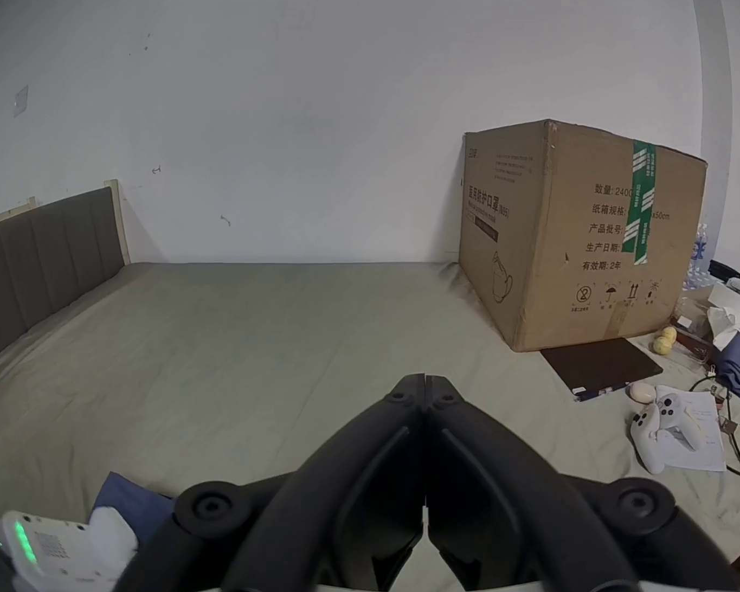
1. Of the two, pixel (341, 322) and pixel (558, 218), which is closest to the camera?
pixel (558, 218)
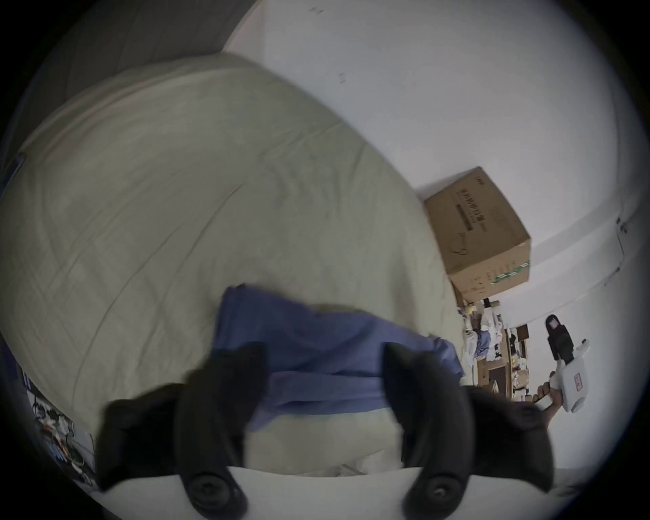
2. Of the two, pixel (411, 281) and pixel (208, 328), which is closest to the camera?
pixel (208, 328)
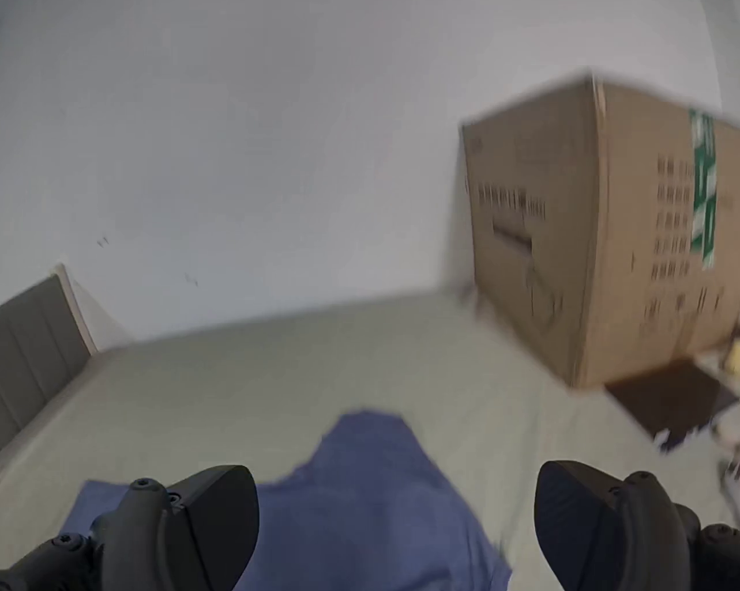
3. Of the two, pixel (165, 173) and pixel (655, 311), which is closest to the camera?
pixel (655, 311)
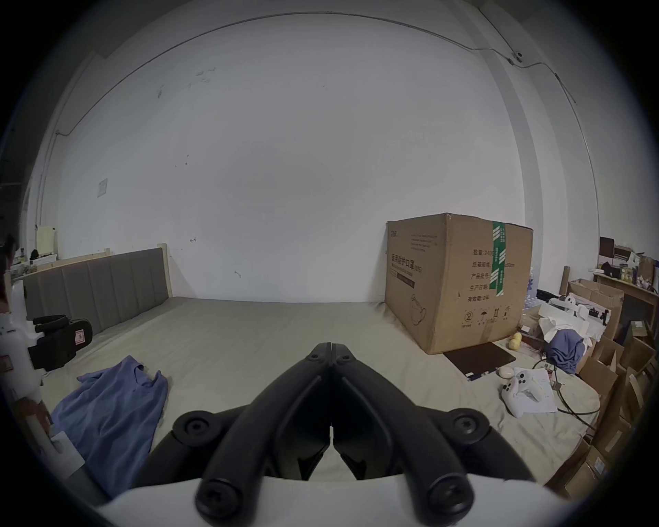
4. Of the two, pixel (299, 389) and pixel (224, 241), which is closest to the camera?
pixel (299, 389)
